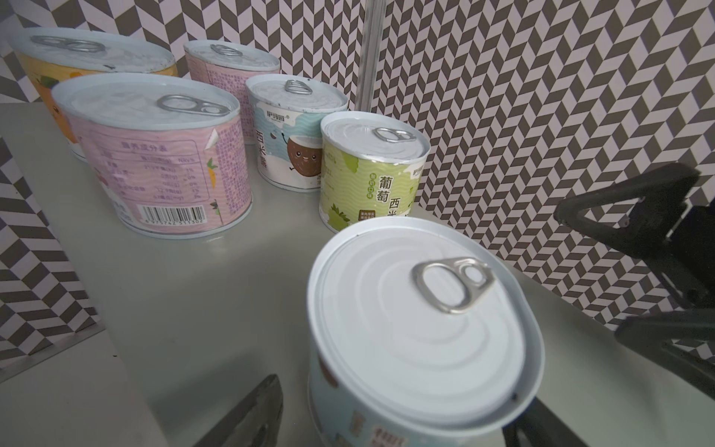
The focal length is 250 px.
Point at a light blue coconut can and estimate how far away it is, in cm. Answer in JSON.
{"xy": [428, 342], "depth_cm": 7.0}
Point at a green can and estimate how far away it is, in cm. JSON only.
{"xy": [375, 151], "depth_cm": 15.7}
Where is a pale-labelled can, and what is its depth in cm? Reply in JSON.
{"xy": [291, 101], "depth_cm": 18.4}
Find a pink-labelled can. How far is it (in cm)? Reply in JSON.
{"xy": [155, 127], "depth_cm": 11.3}
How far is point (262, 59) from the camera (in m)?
0.235
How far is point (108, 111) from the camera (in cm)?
11.5
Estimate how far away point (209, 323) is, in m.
0.119
